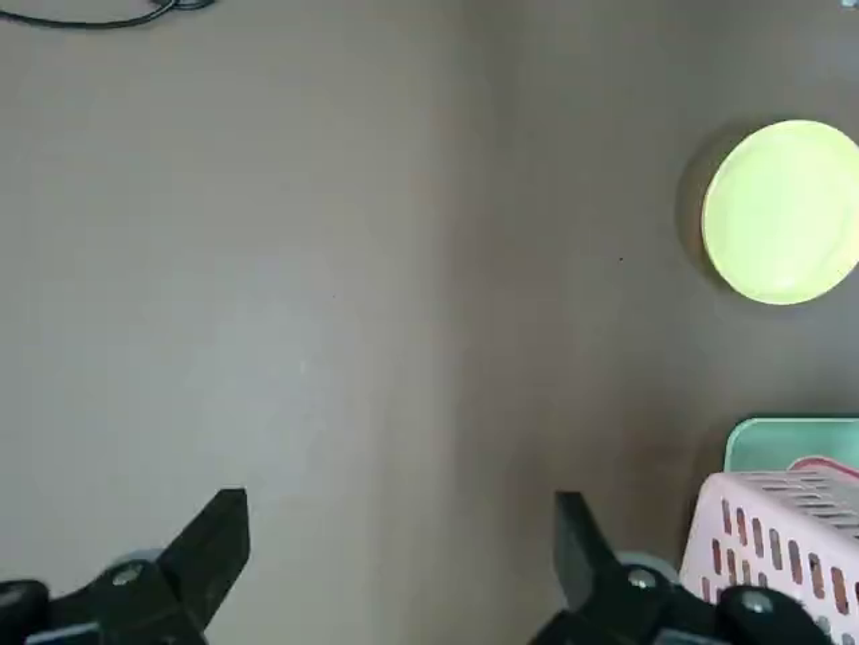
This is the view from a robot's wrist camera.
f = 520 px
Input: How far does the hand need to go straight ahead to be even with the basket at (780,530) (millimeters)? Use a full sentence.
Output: Along the gripper's pointing direction, the basket at (780,530) lies ahead of the fingertips by 229 millimeters.
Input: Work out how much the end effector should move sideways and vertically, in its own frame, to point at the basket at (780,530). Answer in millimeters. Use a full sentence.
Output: In the gripper's frame, pointing the fingers straight at the basket at (780,530) calls for a shift of 271 millimeters to the right and 132 millimeters down.
